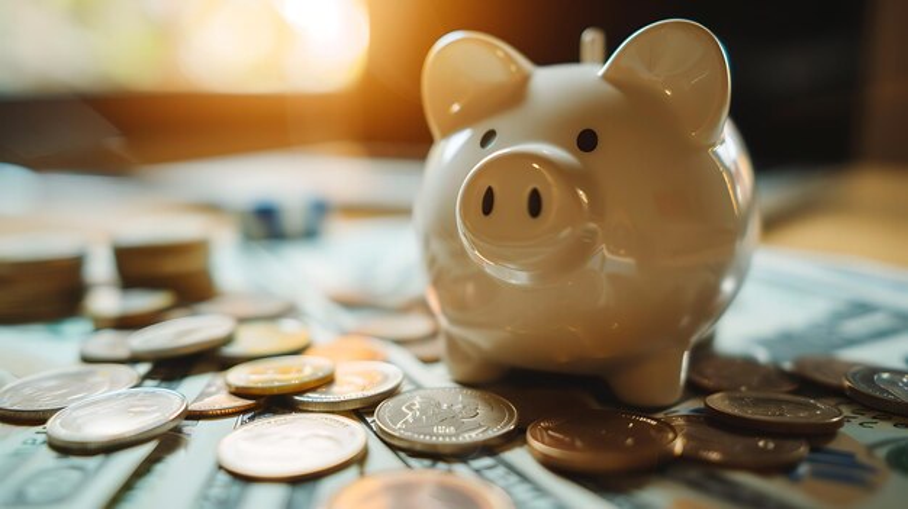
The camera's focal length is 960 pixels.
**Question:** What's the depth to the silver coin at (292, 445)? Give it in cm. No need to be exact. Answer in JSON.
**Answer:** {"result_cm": 16}

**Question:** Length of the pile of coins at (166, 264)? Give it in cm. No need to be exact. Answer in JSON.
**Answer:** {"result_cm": 3}

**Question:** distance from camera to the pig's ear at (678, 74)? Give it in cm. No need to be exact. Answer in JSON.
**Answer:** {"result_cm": 17}

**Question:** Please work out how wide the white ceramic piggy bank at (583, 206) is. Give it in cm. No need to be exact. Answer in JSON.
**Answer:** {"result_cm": 6}

